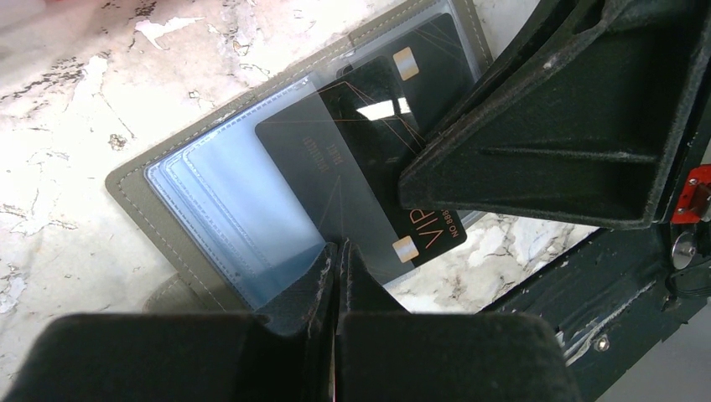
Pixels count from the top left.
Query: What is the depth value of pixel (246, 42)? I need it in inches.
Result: 5.2 in
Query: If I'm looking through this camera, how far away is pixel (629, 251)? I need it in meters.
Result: 0.255 m
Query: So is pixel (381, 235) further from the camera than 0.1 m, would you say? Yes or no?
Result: yes
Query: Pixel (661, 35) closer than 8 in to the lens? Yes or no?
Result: yes
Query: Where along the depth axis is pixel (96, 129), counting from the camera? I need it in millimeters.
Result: 117 mm
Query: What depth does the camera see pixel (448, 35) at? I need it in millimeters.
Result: 149 mm
